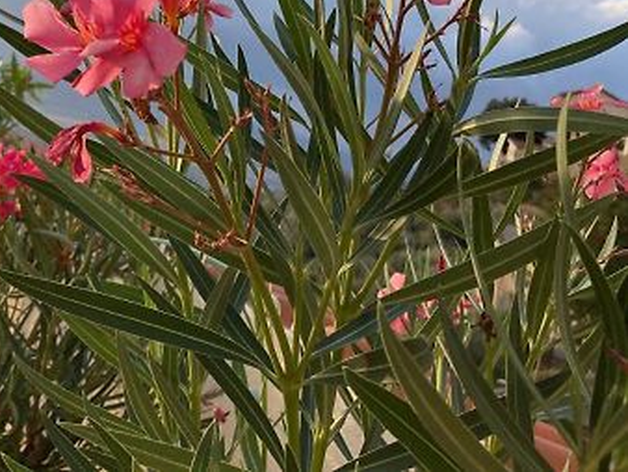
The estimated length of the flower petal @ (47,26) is 2.9 cm.
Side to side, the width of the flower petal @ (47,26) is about 1.7 cm.
